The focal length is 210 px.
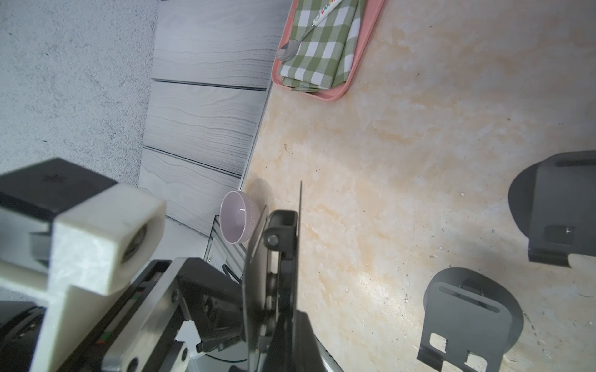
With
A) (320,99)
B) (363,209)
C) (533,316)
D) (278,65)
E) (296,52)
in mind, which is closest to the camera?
(533,316)

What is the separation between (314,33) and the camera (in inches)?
16.05

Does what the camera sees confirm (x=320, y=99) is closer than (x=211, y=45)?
Yes

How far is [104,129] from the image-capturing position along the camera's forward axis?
17.94 inches

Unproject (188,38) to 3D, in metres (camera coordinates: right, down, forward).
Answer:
(-0.238, -0.297, 0.469)

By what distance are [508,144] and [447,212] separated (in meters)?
0.09

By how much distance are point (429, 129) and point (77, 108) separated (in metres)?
0.63

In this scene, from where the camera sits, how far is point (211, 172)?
0.58 m

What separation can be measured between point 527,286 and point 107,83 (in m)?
0.72

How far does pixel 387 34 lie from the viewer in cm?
32.6

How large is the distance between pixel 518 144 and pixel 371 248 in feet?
0.64

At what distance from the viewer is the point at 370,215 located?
1.047 ft

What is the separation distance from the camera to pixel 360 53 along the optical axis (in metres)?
0.34

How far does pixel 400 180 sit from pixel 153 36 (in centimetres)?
54.7

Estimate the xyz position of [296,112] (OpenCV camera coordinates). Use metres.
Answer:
(-0.003, -0.141, 0.447)

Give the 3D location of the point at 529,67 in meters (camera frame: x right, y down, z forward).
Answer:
(0.232, -0.110, 0.221)

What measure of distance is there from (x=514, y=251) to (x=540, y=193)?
0.09 m

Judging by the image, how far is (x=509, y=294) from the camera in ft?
0.69

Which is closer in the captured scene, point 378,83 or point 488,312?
point 488,312

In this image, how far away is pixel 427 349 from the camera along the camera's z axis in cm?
20.9

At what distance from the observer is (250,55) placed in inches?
20.74

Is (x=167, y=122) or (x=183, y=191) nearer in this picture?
(x=167, y=122)

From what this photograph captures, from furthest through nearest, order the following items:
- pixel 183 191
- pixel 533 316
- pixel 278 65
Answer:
pixel 183 191 > pixel 278 65 > pixel 533 316
